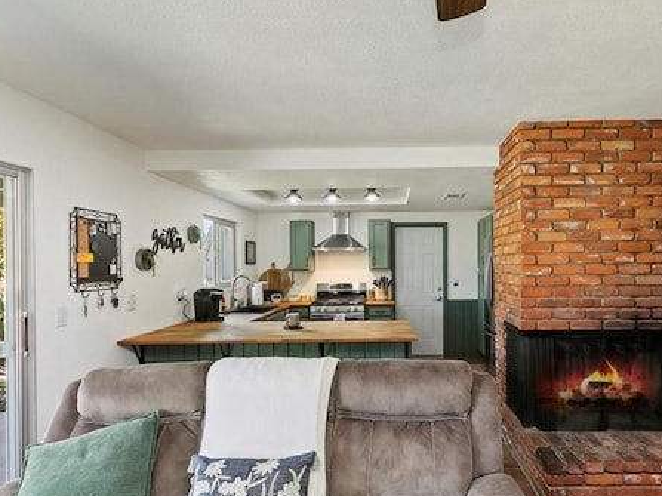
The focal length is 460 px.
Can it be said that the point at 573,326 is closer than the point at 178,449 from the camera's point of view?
No

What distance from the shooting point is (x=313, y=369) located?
6.29 ft

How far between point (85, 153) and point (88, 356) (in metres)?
1.32

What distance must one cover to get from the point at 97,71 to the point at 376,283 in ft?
15.2

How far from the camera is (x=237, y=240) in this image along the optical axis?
6.08 m

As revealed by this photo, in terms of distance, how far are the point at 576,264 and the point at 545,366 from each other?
0.70 metres

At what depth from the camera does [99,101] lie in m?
2.79

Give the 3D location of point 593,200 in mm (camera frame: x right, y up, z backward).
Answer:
(1716, 310, -2817)

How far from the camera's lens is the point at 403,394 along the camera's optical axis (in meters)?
1.85

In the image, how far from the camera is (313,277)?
6.71 m

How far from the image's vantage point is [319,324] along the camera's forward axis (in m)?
3.99

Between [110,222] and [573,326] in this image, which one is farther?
[110,222]

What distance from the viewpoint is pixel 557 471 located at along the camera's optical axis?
92.9 inches

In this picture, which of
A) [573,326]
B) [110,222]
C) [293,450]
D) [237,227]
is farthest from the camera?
[237,227]

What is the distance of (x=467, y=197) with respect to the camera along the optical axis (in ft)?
16.4

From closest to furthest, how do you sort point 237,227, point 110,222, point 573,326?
point 573,326 → point 110,222 → point 237,227

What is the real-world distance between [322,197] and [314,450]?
4.37 m

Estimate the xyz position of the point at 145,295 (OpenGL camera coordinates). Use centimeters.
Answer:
(-148, -39, -391)

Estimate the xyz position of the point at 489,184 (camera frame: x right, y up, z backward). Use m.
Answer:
(1.51, 0.60, -4.22)

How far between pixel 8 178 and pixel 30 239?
0.34 m

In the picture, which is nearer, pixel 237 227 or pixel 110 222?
pixel 110 222

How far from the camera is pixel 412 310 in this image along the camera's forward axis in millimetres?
6382

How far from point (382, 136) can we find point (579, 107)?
4.33ft
